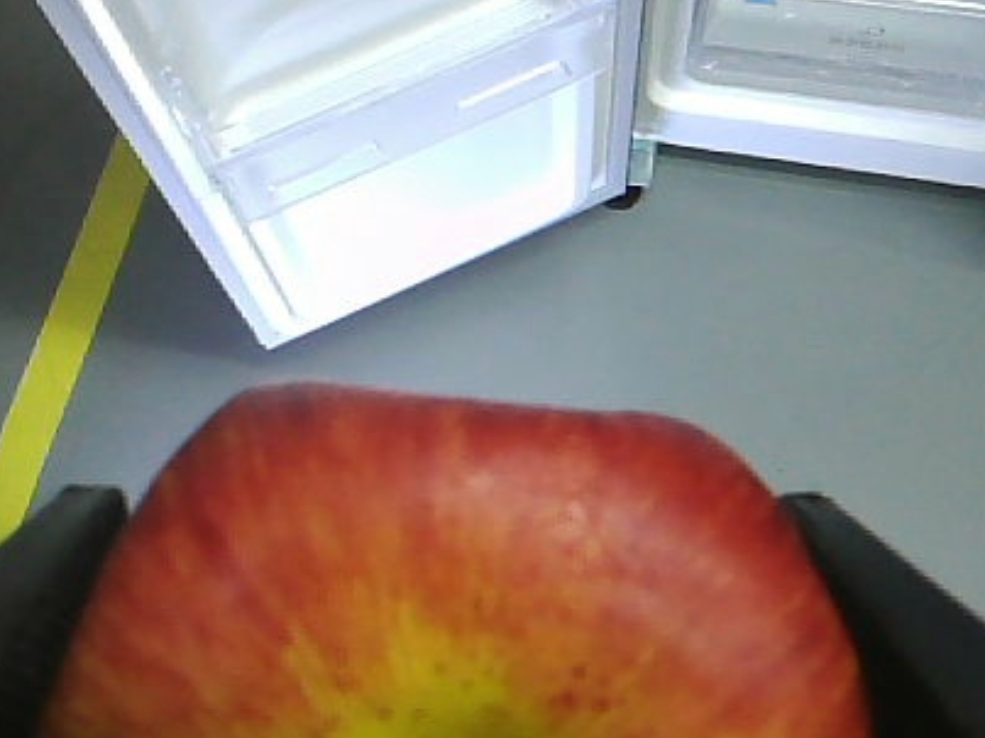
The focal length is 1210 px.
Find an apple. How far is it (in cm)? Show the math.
Pixel: (409, 646)
Endpoints: (72, 642), (851, 642)
Apparent size = 851 - 72 = 779 px
Actual size ≈ 5.8 cm
Depth = focal length · actual size / apparent size = 1210 · 5.8 / 779 = 9.0 cm
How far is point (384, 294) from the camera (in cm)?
109.4
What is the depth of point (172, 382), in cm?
117.9
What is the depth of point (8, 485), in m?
1.151
